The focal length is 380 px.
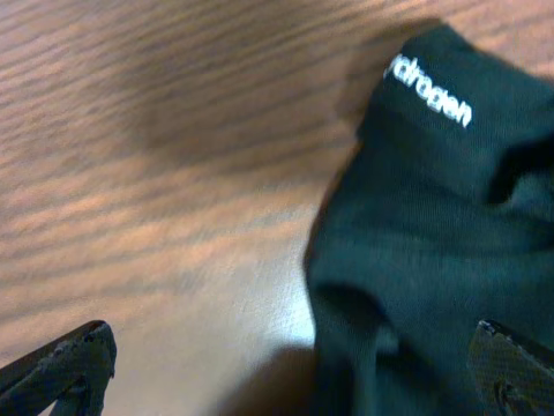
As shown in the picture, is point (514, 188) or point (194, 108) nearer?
point (514, 188)

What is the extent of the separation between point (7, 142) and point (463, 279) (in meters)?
0.23

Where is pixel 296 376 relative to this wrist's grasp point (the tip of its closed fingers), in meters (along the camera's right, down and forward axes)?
(0.006, 0.049, 0.088)

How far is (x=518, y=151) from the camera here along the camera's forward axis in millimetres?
150

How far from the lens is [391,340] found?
0.552 feet

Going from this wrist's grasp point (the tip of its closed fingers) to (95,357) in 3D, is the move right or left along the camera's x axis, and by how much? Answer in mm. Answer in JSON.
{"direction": "left", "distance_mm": 45}

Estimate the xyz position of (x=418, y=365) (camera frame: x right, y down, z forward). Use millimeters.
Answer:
(65, 72, 169)

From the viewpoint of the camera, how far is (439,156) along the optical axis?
156 mm

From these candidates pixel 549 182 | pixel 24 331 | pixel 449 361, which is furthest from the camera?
pixel 24 331

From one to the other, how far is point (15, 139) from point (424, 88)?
18.9 centimetres

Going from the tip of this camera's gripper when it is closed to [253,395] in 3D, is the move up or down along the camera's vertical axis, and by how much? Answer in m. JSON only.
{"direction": "down", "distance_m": 0.059}

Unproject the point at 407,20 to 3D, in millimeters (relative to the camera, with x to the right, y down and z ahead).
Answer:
(60, -86, 168)

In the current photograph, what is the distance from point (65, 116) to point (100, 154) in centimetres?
2.5

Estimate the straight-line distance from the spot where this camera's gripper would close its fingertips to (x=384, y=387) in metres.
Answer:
0.09

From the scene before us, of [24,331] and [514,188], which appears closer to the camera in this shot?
[514,188]

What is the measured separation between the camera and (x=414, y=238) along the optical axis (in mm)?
170

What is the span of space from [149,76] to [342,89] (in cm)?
9.0

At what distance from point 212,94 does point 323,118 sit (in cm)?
5.3

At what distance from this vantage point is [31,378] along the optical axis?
6.7 centimetres

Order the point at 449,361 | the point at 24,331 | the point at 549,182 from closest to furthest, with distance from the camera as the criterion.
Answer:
the point at 549,182, the point at 449,361, the point at 24,331

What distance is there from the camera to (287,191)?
177 millimetres

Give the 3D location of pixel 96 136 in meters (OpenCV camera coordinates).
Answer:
(-0.086, -0.034, 0.182)

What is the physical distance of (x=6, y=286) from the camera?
190mm

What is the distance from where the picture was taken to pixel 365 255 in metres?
0.17

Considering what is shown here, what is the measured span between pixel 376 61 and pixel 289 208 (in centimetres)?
7.9

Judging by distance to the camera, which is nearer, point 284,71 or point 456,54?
point 456,54

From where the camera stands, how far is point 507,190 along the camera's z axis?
154 millimetres
